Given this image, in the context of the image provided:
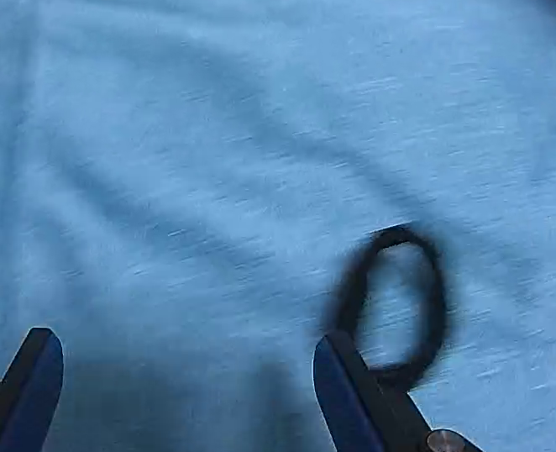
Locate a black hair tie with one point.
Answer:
(397, 306)

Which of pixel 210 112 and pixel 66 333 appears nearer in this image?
pixel 66 333

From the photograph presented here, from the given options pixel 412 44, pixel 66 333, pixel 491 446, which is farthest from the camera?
pixel 412 44

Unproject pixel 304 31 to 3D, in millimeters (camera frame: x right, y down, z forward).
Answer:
(16, -101, 257)

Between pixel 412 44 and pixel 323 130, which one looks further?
pixel 412 44

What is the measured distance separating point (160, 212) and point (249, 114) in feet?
0.20

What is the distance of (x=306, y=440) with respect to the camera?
14.2cm

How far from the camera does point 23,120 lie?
0.23m

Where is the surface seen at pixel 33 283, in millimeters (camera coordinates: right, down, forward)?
(-89, 22, 174)

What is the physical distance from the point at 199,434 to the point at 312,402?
3.5 cm

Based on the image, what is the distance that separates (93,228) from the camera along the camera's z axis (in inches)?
7.37

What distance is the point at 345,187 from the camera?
0.647 ft

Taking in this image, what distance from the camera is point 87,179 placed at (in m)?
0.20

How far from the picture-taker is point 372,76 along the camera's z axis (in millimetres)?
235

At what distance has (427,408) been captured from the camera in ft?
0.48

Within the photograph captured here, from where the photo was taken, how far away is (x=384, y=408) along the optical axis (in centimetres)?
9.2

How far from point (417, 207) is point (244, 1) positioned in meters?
0.17

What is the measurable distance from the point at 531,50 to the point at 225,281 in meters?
0.22
